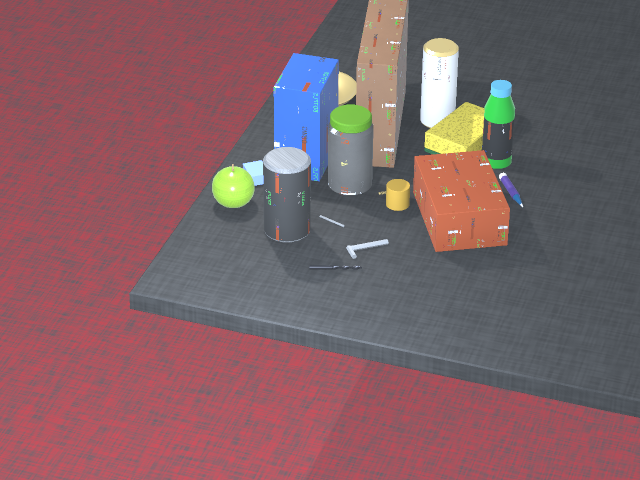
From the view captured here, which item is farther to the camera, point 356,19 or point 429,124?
point 356,19

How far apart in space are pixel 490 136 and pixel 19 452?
1.073 meters

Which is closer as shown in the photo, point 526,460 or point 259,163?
point 259,163

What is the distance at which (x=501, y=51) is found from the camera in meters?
3.307

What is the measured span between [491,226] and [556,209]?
14.4 centimetres

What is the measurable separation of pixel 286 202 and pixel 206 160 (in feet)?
4.947

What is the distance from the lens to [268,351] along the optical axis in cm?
376.3

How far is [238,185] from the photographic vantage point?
289.0cm

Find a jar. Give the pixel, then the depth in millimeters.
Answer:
[350, 150], 2902 millimeters

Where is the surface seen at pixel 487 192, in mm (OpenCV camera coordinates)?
(234, -66, 2848)

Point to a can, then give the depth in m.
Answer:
(287, 194), 2.805 m

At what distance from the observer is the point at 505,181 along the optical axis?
2969 mm

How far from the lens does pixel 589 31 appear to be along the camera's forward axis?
3.364 m

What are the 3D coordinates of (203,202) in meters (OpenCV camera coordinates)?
(-0.168, -0.054, 2.938)

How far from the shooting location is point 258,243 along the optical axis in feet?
9.361

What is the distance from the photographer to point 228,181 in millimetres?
2891

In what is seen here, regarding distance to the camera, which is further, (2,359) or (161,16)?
(161,16)

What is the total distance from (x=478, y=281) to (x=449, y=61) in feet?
1.354

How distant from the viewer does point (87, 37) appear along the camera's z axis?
473.8 centimetres
